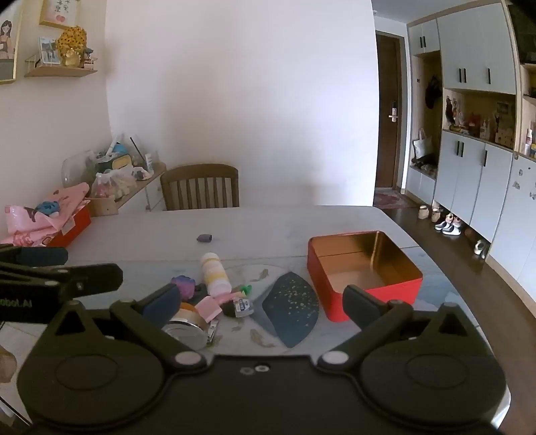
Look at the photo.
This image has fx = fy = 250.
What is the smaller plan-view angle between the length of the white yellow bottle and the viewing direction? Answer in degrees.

Approx. 22°.

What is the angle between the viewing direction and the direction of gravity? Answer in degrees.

Approx. 65°.

